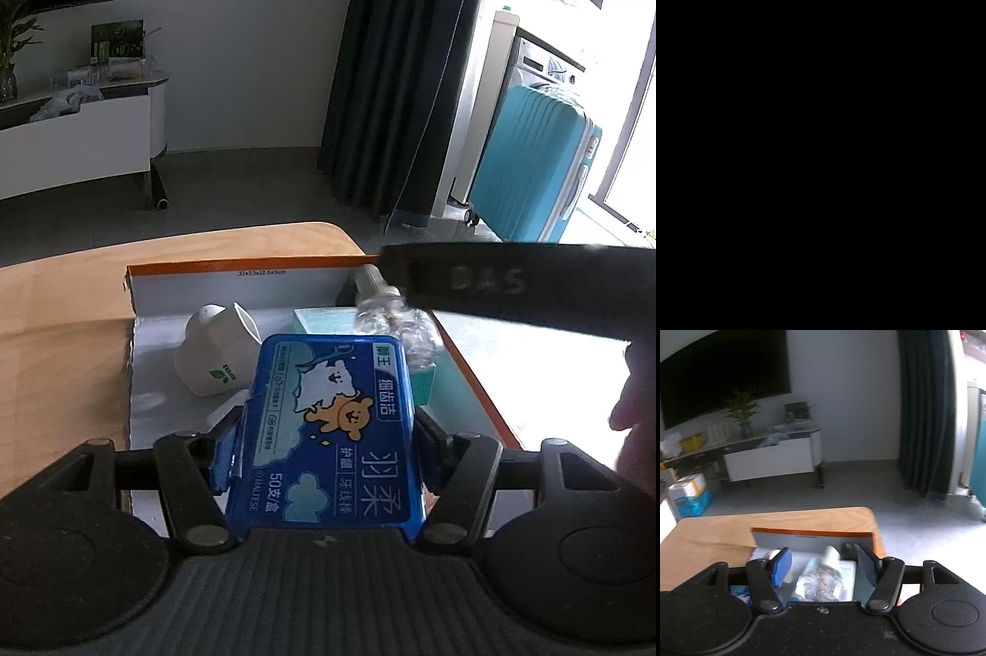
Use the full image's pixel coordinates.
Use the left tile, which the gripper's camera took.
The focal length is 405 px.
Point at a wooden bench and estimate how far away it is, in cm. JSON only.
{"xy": [8, 344], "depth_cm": 24.9}
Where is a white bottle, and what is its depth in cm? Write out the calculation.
Location: (215, 355)
Opposite edges: (205, 396), (229, 304)
Size in the image = √((229 - 205)² + (396 - 304)²) = 95 px
Physical size ≈ 6.1 cm
Distance = focal length · physical size / size in the image = 405 · 6.1 / 95 = 26.0 cm
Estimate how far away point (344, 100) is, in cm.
131.1
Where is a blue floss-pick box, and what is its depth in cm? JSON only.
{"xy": [330, 430], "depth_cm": 12.3}
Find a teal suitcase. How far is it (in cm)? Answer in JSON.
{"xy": [535, 166], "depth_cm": 110.3}
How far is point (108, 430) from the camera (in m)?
0.222
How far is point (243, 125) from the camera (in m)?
1.416
